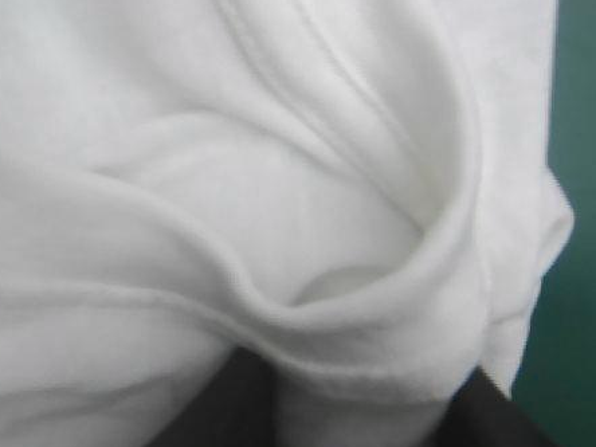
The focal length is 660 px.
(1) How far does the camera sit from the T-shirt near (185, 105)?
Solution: 11.0 cm.
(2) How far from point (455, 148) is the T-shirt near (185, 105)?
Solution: 4.4 cm.
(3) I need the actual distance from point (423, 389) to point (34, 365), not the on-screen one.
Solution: 6.4 cm.
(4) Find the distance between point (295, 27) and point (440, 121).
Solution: 2.7 cm.
